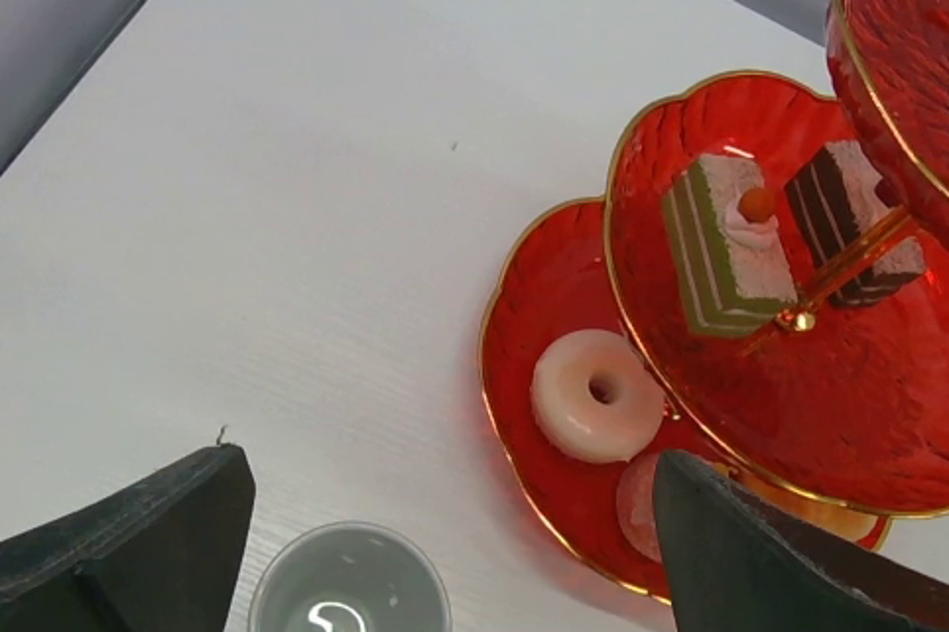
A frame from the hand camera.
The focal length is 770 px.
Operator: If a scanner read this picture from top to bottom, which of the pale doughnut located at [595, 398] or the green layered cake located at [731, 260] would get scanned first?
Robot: the green layered cake
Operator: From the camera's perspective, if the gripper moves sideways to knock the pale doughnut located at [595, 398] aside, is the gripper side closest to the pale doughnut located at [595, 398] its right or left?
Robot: right
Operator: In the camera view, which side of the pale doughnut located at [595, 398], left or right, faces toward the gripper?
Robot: left
